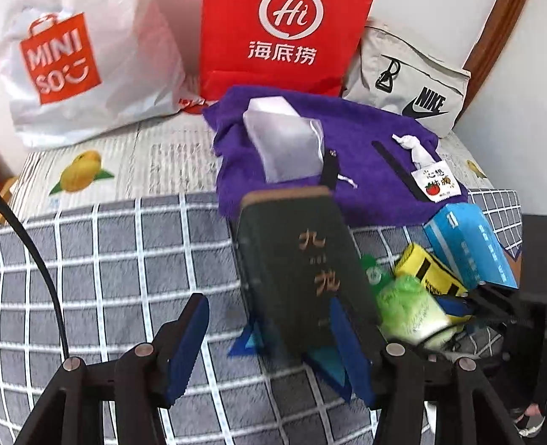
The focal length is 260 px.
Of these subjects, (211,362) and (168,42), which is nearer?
(211,362)

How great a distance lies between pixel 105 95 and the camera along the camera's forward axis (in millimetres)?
216

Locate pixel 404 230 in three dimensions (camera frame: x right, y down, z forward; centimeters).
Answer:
(16.4, 0.8, 29.5)

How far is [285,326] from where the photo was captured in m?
0.149

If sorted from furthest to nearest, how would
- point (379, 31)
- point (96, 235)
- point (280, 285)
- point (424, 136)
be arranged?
point (424, 136)
point (379, 31)
point (96, 235)
point (280, 285)

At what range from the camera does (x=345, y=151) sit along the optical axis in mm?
347

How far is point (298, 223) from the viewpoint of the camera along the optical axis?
7.43 inches

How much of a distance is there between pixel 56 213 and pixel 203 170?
16.8cm

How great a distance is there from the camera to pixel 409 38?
33.6 cm

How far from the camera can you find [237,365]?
176 mm

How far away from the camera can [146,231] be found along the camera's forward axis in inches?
8.29

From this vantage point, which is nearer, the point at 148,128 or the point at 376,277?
the point at 376,277

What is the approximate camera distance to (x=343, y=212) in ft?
0.825

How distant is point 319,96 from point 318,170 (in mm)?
147

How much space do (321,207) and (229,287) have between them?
9.9 centimetres

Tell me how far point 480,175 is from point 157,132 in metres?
0.659

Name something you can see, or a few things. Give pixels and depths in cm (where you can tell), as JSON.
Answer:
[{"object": "grey Nike bag", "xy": [413, 78], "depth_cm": 36.4}, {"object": "red bag", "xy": [286, 19], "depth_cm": 26.6}, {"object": "white Miniso bag", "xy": [75, 53]}, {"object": "dark green tin", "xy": [303, 269], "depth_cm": 16.9}, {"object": "sheer white pouch", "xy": [282, 138], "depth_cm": 27.8}]

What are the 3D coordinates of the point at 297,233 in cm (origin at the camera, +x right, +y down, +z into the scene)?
(1.7, 0.8, 18.4)
